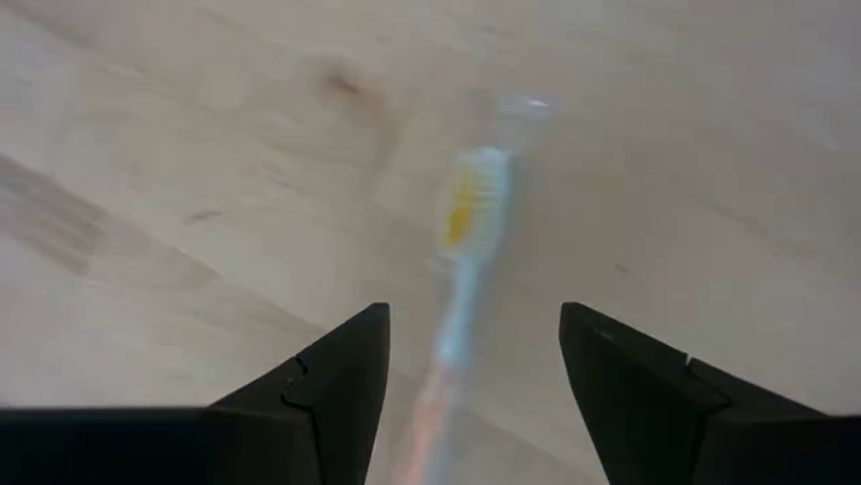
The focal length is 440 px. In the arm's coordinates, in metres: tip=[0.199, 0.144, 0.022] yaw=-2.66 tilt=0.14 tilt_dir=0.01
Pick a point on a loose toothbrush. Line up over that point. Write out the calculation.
Loose toothbrush: at (458, 275)
Where the gripper would land: (478, 267)
Error right in the picture ≈ -0.006 m
Error up in the picture ≈ -0.003 m
Picture right, in the arm's axes = (cos(yaw), sin(yaw)) = (cos(-2.66), sin(-2.66)) = (-0.886, -0.463)
Picture up, in the arm's axes = (-sin(yaw), cos(yaw)) = (0.463, -0.886)
Move = error right · picture right + error up · picture up = -0.006 · (-0.886, -0.463) + (-0.003) · (0.463, -0.886) = (0.004, 0.005) m
New position = tip + move = (0.199, 0.144) + (0.004, 0.005) = (0.203, 0.149) m
Length of the move = √(0.004² + 0.005²) = 0.006 m
Lined up before moving (within 0.02 m)? 0.006 < 0.02, so yes
